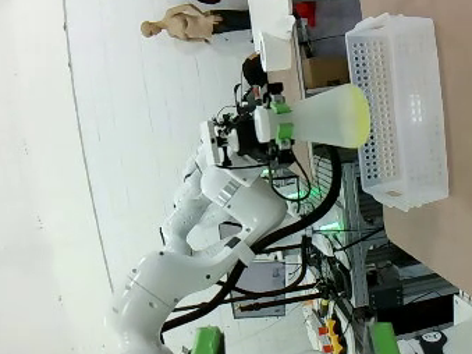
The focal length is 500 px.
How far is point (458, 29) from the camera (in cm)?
60.9
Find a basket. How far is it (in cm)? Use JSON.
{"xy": [403, 140], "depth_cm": 69.3}
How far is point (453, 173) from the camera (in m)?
0.70
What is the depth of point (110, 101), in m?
4.49
